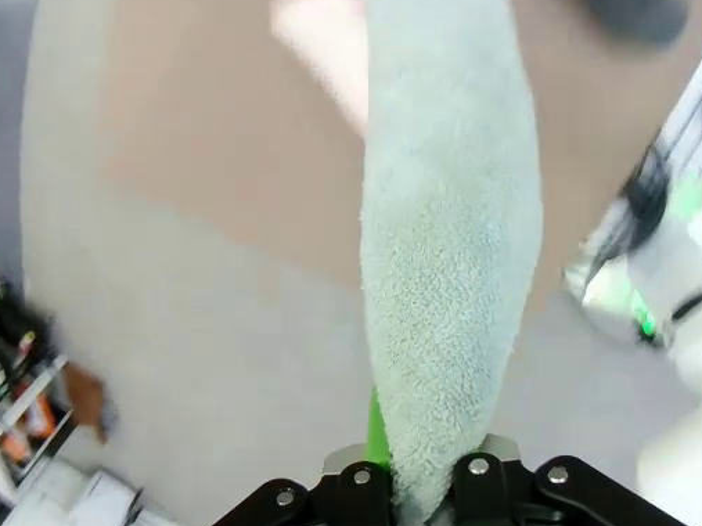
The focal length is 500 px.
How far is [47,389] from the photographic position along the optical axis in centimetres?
254.0

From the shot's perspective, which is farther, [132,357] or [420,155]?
[132,357]

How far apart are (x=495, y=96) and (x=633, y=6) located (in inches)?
11.35

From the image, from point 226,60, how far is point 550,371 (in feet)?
3.794

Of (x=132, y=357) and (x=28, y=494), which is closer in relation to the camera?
(x=132, y=357)

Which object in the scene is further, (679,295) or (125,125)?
(125,125)

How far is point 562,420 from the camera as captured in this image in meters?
1.357

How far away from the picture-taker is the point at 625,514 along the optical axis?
8.1cm

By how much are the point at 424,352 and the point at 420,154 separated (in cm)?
5.7

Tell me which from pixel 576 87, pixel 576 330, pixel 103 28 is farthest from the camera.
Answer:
pixel 103 28

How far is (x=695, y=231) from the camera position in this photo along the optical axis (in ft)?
1.745

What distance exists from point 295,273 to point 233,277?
0.251 metres

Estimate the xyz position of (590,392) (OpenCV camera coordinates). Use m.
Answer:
(0.680, 0.367, 1.280)

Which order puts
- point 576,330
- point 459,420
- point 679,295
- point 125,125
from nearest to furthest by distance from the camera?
1. point 459,420
2. point 679,295
3. point 125,125
4. point 576,330

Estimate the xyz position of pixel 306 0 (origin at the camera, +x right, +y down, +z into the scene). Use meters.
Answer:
(-0.038, -0.221, 0.382)

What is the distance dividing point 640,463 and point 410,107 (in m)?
0.425

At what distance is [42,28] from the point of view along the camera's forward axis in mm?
1450

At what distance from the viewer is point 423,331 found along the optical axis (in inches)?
4.84

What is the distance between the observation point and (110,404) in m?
2.480

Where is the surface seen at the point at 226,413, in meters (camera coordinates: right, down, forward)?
(-0.579, 0.691, 2.197)

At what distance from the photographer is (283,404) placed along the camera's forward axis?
2.049 m

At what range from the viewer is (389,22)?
6.55 inches

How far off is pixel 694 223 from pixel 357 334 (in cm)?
130.6
